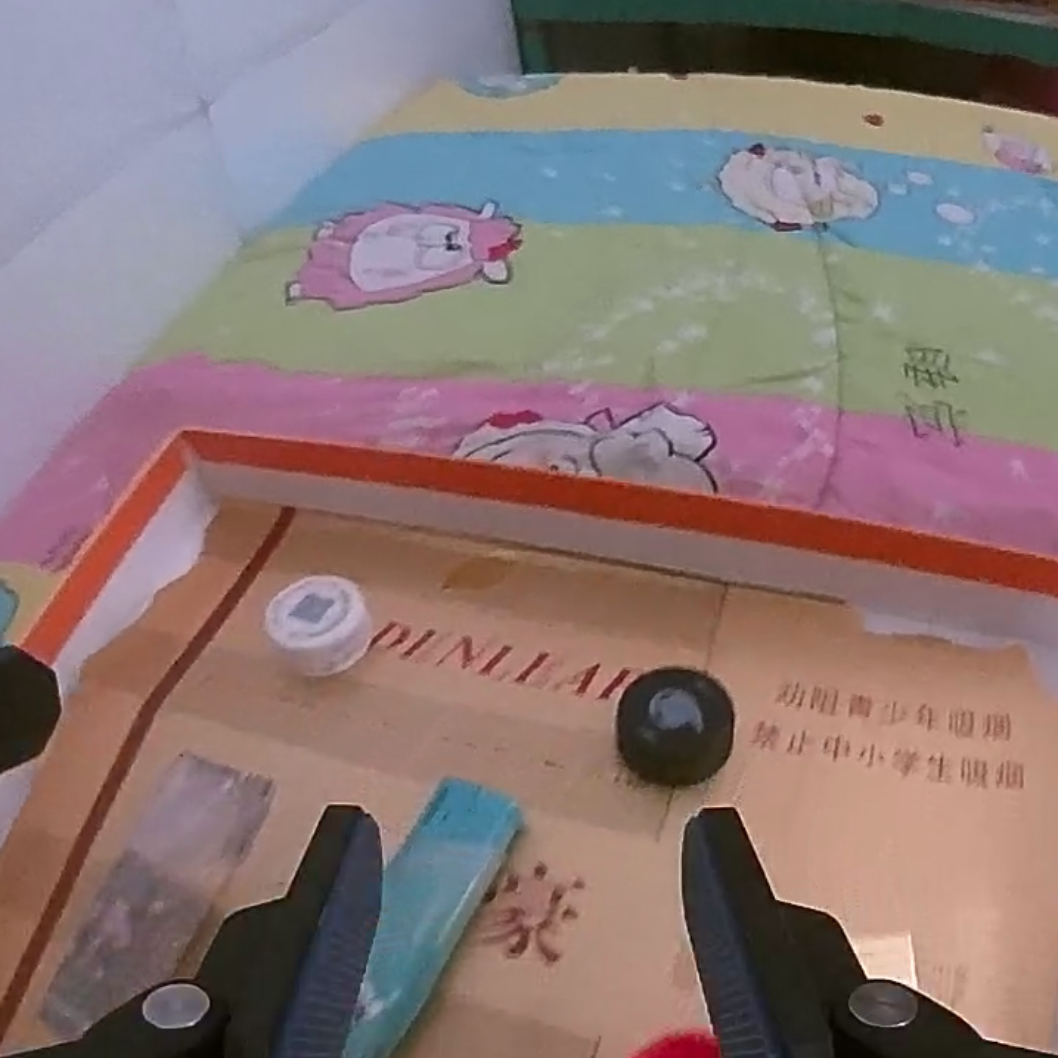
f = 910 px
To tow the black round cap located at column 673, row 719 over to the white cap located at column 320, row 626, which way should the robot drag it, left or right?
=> left
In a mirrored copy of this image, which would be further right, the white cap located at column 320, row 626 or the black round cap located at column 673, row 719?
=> the white cap
